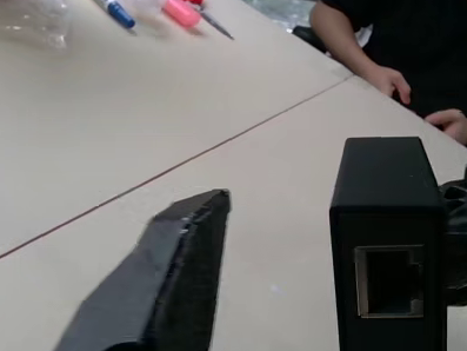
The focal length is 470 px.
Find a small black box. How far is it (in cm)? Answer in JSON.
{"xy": [388, 218], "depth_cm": 8.8}
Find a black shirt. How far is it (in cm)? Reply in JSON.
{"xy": [451, 51], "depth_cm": 92.9}
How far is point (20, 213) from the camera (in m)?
0.220
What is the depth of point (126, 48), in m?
0.410
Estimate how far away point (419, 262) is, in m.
0.089
